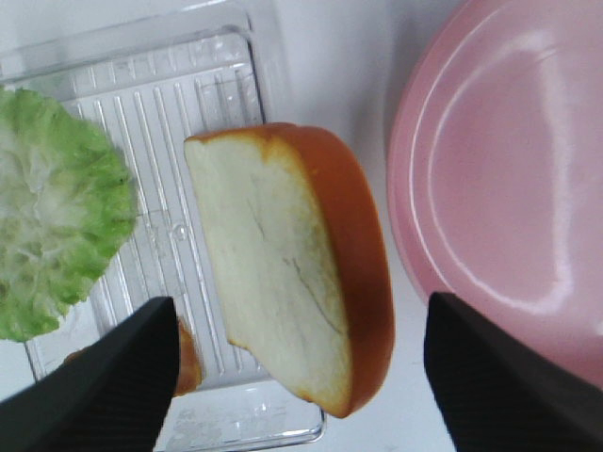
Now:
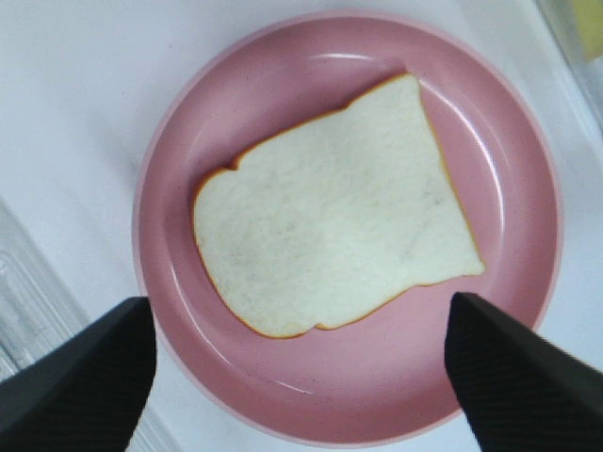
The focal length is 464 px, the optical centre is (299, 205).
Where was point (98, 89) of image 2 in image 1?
out of view
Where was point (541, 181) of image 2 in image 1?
out of view
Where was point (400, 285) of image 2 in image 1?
out of view
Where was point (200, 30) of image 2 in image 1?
out of view
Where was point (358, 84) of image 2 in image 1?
out of view
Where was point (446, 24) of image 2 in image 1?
out of view
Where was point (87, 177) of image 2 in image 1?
[359, 20]
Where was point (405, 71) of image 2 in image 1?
out of view
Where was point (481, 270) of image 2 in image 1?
out of view
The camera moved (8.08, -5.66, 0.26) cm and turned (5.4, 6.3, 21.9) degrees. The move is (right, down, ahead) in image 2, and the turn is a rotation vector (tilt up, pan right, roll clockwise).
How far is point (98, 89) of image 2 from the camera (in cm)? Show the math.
Same point in image 1: out of view, so can't triangulate
Estimated depth ≈ 23.7 cm
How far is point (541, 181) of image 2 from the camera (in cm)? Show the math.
Same point in image 1: out of view, so can't triangulate
Estimated depth ≈ 23.1 cm
